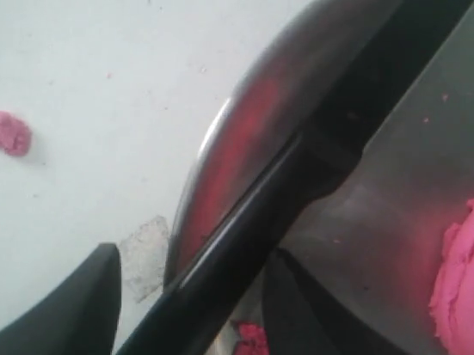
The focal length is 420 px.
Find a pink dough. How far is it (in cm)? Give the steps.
Position in the image: (10, 133)
Edge pixels: (3, 150), (14, 116)
Size in pixels = sqrt((14 - 3)^2 + (150 - 116)^2) = 36 px
Real size ≈ 1.3 cm
Distance = focal length * real size / size in pixels = 420 * 1.3 / 36 = 15.2 cm
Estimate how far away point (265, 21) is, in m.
0.16
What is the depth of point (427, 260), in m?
0.14
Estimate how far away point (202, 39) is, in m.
0.16
